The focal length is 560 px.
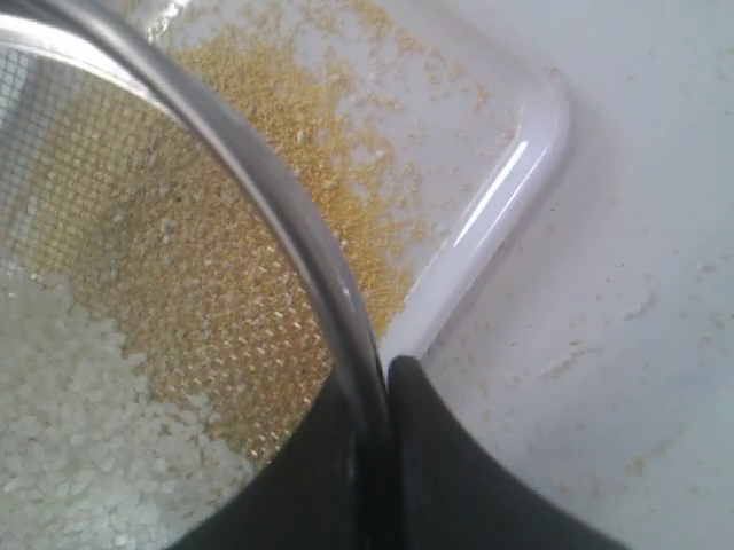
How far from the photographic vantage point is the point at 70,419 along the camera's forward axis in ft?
0.776

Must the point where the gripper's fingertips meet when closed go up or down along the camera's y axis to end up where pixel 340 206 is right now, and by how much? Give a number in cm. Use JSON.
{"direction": "up", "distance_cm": 5.1}

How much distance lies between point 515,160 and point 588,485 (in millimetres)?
137

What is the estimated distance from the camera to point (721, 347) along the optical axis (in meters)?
0.224

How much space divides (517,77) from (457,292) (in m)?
0.085

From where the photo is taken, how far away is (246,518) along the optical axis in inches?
2.59

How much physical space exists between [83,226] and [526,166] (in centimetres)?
17.6

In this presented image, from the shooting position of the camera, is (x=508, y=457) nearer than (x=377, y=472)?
No

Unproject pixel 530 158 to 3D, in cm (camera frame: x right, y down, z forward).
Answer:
(6.3, -3.6, 21.6)

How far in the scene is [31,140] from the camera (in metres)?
0.223

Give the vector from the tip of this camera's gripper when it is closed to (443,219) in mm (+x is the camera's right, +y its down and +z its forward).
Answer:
(29, -47, 101)

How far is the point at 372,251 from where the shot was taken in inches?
8.75

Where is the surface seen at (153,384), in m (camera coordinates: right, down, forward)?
(-0.086, 0.054, 0.231)

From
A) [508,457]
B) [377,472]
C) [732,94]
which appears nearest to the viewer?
[377,472]

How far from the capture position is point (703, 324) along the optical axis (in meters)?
0.223

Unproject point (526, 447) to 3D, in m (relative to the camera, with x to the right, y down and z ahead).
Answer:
(0.067, 0.081, 0.235)

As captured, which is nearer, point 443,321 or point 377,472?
point 377,472

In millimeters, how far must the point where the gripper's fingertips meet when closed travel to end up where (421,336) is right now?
109

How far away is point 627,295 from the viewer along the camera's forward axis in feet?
0.735

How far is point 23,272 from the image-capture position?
9.10 inches

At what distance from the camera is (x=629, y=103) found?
0.698 feet

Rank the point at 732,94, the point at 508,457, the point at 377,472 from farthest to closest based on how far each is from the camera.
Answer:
the point at 508,457, the point at 732,94, the point at 377,472

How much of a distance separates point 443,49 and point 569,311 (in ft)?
0.371

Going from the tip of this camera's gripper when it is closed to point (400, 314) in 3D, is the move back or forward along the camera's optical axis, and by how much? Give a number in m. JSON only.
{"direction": "forward", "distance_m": 0.106}

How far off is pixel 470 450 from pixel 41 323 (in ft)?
0.696

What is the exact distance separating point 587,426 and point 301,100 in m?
0.174
